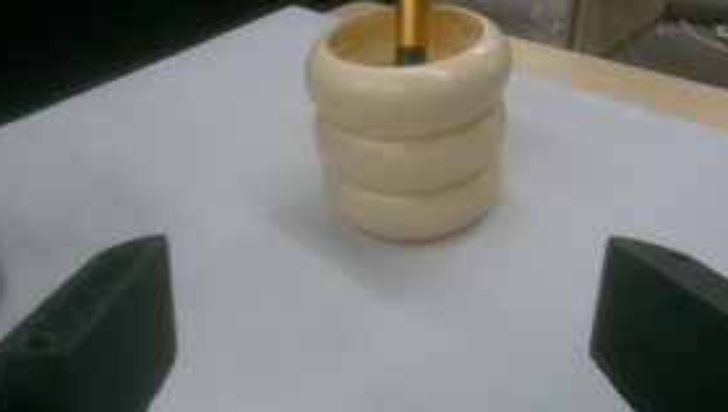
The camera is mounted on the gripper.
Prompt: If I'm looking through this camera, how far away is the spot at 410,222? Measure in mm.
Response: 300

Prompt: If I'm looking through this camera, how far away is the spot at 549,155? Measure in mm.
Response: 367

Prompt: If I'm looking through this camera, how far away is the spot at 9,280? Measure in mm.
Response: 317

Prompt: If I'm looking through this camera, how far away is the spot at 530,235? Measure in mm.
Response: 311

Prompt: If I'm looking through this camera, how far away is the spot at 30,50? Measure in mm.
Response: 519

